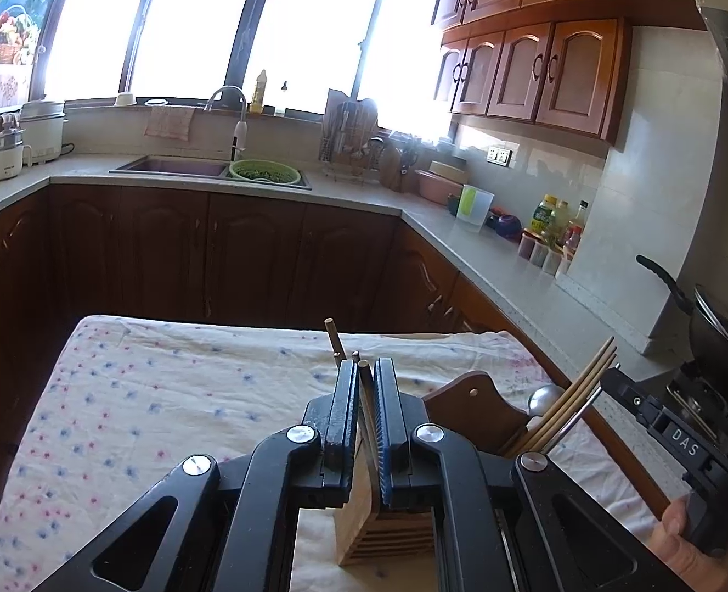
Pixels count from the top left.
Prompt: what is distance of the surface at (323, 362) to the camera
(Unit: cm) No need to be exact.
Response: 47 cm

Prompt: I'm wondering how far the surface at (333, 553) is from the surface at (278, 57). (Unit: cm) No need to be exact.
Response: 196 cm

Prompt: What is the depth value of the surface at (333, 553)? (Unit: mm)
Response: 237 mm

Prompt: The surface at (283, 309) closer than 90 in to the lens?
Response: yep

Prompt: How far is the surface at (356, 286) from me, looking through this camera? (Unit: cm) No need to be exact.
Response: 138 cm

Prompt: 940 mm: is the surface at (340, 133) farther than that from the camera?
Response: yep

